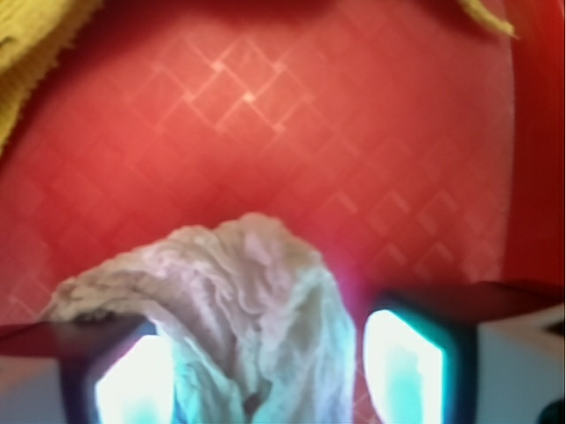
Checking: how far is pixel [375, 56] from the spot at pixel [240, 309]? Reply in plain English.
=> The actual distance between pixel [375, 56] and the spot at pixel [240, 309] is close to 5.6 centimetres.
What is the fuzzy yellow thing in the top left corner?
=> A piece of yellow cloth
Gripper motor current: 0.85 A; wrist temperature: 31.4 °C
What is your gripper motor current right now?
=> My gripper motor current is 0.85 A.
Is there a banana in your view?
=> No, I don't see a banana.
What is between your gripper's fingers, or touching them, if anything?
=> A crumpled, whitish, cloth-like item
